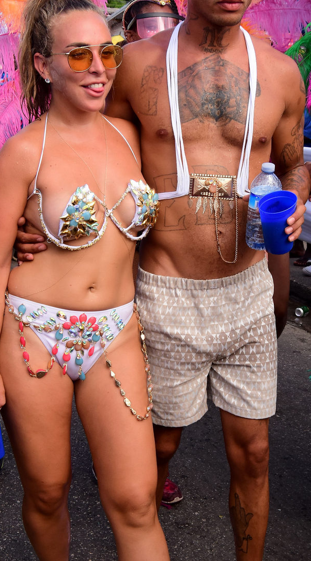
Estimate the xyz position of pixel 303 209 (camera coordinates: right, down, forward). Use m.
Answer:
(0.46, -0.22, 2.09)

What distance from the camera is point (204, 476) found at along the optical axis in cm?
341

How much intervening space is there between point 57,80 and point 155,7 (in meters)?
2.03

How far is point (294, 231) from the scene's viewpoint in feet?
6.53

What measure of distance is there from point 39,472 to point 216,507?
1.40 m

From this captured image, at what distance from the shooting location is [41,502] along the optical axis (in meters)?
2.06

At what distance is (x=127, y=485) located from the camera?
1.91 metres

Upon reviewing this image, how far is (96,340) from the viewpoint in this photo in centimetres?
200

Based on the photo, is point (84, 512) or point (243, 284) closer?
point (243, 284)

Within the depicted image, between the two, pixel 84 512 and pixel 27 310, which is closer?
pixel 27 310

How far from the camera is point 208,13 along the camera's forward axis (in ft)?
6.95

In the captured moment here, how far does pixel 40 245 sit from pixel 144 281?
0.49 meters

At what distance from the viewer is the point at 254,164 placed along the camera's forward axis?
224cm

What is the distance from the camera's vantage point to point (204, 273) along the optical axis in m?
2.27

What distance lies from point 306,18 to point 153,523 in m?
2.36

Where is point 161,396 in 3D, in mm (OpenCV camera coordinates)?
(21, 413, 2308)

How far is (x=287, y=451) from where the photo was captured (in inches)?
144

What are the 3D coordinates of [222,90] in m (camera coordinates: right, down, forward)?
(0.22, -0.61, 2.19)

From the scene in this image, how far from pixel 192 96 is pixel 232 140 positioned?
189 mm

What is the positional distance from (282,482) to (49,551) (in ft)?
5.07
